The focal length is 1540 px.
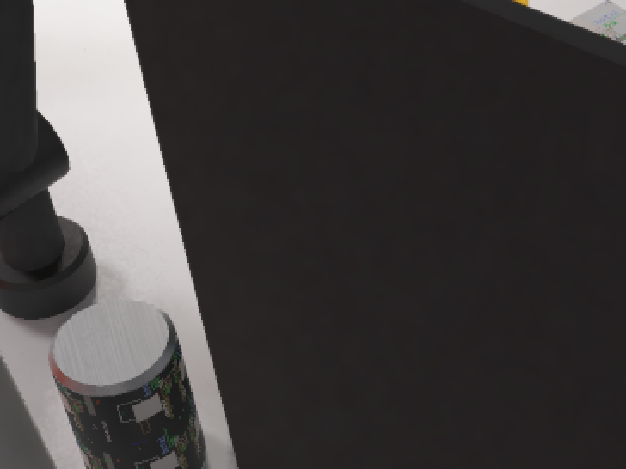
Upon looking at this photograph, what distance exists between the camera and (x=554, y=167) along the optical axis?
0.46m

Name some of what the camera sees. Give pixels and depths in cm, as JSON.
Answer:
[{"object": "can", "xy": [129, 401], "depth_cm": 85.6}]

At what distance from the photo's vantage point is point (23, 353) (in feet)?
3.38

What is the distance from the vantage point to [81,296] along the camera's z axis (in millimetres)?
1050

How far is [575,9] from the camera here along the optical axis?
123.3 cm

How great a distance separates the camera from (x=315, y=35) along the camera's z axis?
50.5 centimetres

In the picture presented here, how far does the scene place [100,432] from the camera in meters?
0.87
